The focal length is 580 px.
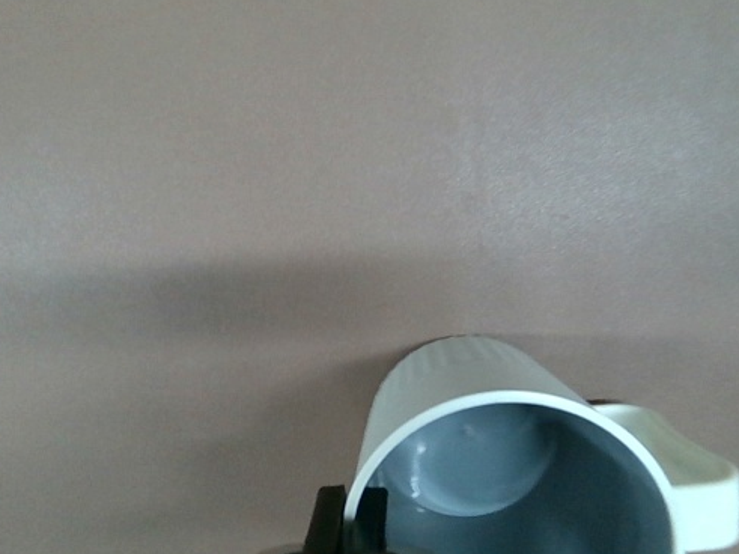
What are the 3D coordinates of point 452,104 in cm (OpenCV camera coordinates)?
(3.0, -6.1, 21.0)

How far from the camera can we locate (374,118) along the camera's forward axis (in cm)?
21.3

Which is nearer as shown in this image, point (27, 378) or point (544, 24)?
point (544, 24)

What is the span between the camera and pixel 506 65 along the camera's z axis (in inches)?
8.18

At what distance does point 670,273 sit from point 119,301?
0.679ft

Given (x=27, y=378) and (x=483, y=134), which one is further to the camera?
(x=27, y=378)

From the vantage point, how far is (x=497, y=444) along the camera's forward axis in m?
0.211

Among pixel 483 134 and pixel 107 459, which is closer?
pixel 483 134

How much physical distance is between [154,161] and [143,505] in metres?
0.136

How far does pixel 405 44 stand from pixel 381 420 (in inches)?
5.22

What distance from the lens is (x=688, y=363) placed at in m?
0.211

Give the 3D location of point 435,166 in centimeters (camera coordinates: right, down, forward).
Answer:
(2.4, -4.0, 21.2)

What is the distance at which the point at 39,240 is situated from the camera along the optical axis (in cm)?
22.7

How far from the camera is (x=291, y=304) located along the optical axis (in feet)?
0.725

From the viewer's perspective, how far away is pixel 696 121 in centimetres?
20.4

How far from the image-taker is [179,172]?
220 mm

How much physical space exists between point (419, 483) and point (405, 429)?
0.090 meters

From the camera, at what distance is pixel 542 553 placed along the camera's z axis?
0.586 feet

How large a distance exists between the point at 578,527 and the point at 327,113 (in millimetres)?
164

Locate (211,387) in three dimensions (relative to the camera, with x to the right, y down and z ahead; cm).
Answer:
(-6.1, 4.3, 22.6)

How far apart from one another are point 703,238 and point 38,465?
27.2 cm
